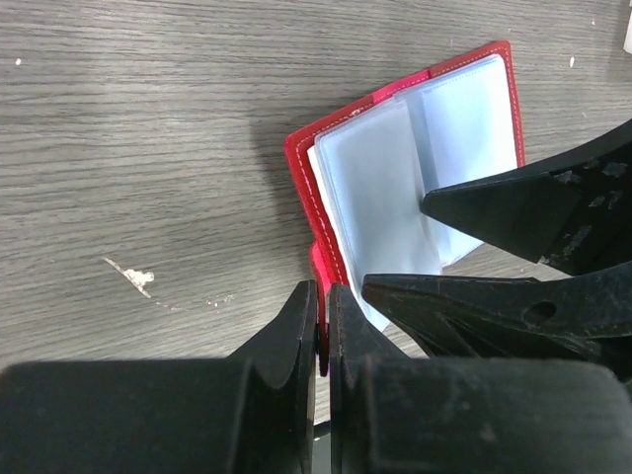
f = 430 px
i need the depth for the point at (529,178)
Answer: Roughly 6.8 inches
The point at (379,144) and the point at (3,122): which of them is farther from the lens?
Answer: The point at (379,144)
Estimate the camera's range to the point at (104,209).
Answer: Roughly 6.3 inches
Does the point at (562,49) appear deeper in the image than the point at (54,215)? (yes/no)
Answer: Yes
